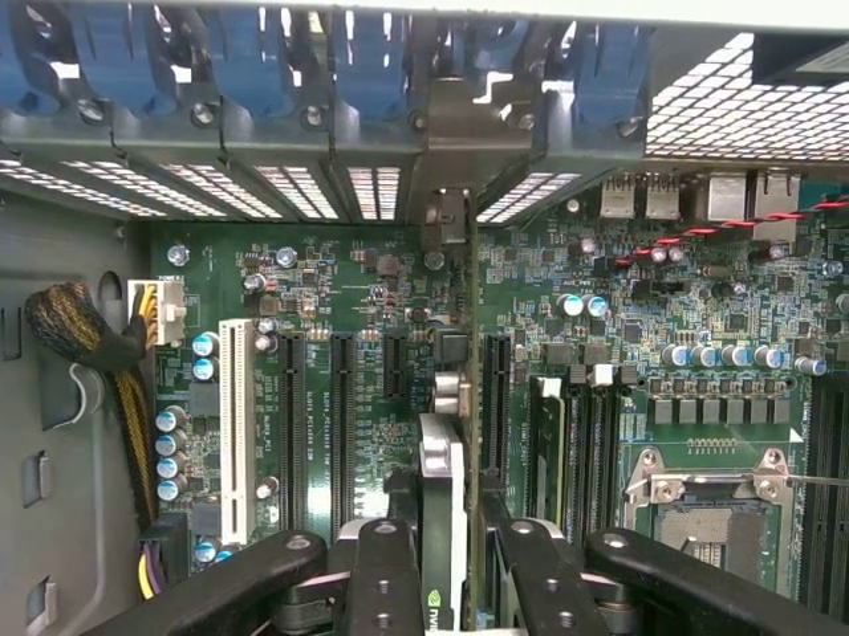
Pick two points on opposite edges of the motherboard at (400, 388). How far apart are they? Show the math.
True span ≈ 27.5 cm
Endpoints: (156, 378), (809, 405)
Span in pixels = √((809 - 156)² + (405 - 378)²) = 654 px
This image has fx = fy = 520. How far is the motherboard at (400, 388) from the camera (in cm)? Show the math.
Depth = focal length · true span / span in pixels = 520 · 27.5 / 654 = 21.9 cm
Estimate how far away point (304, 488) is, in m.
0.21
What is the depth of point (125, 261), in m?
0.20
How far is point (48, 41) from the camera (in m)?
0.09
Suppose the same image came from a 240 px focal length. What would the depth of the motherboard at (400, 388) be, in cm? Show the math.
Depth = focal length · true span / span in pixels = 240 · 27.5 / 654 = 10.1 cm
